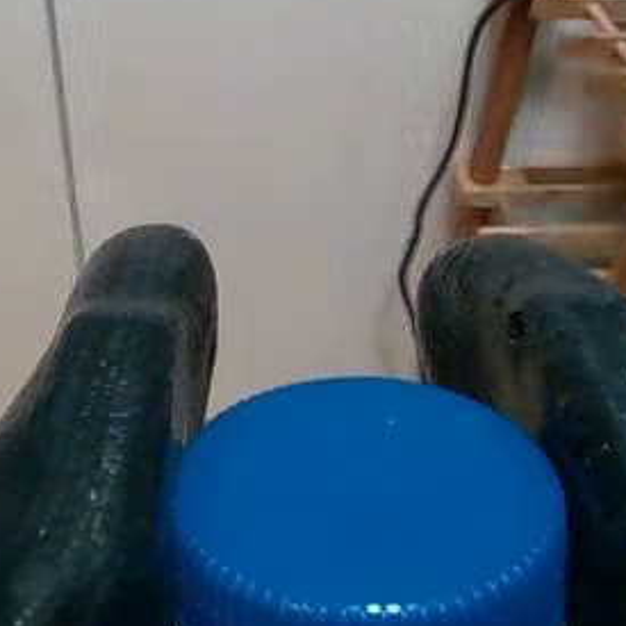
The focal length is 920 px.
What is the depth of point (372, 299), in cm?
81.3
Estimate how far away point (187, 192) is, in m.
0.729
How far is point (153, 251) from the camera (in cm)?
9.2
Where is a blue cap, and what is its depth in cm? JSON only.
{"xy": [365, 549], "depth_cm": 6.0}
